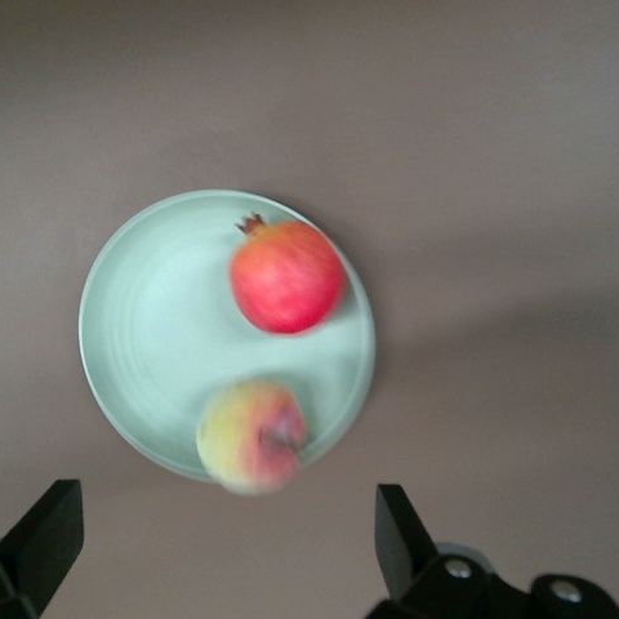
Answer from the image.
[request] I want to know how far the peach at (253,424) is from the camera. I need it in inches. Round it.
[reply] 15 inches
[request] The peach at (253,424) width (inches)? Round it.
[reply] 3 inches
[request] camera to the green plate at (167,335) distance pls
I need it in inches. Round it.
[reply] 16 inches
